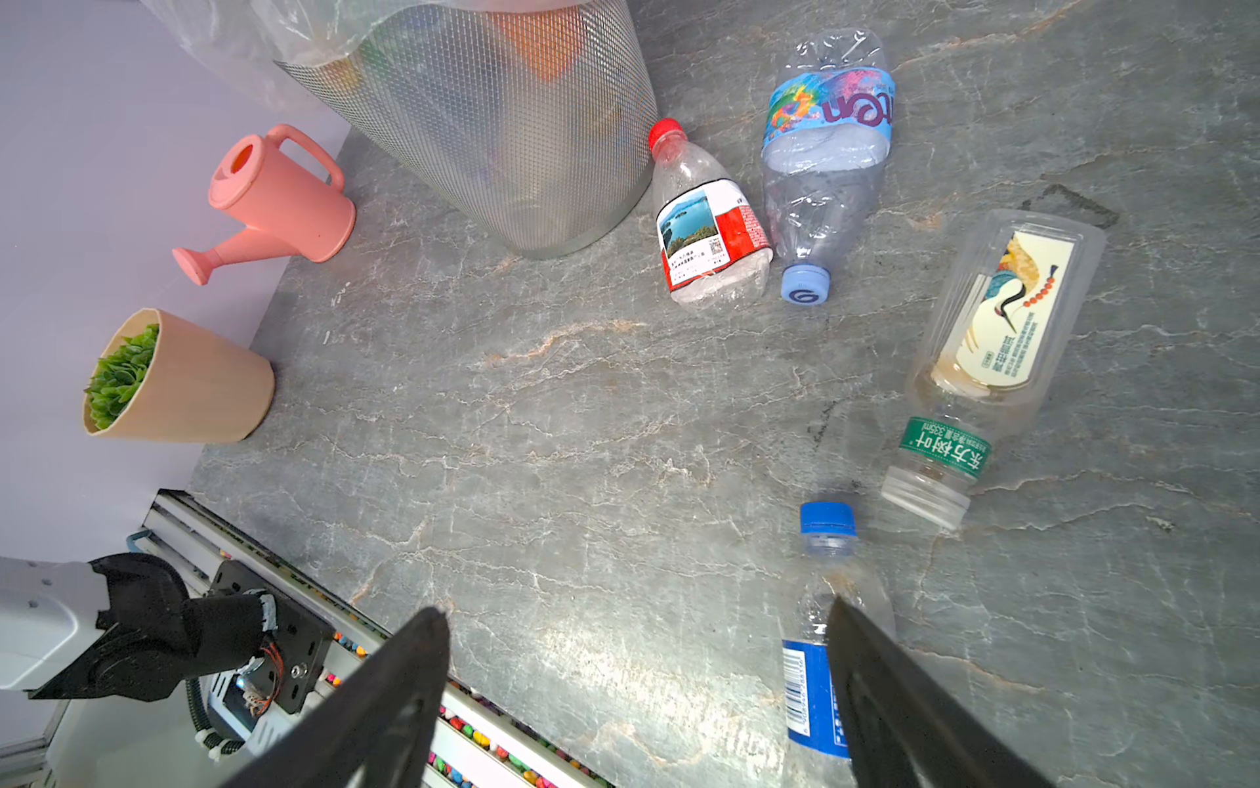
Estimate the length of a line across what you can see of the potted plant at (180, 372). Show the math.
True size ≈ 12.6 cm
Edge pixels: (175, 441), (184, 320)
Size in the image = √((184 − 175)² + (441 − 320)²) = 121 px
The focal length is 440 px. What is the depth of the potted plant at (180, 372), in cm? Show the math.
Distance = focal length × true size / size in the image = 440 × 12.6 / 121 = 45.8 cm
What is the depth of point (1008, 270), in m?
0.233
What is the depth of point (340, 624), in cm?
41.3
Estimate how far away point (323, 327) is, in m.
0.562
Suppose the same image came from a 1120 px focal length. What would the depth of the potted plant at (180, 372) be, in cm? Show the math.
Distance = focal length × true size / size in the image = 1120 × 12.6 / 121 = 116.6 cm
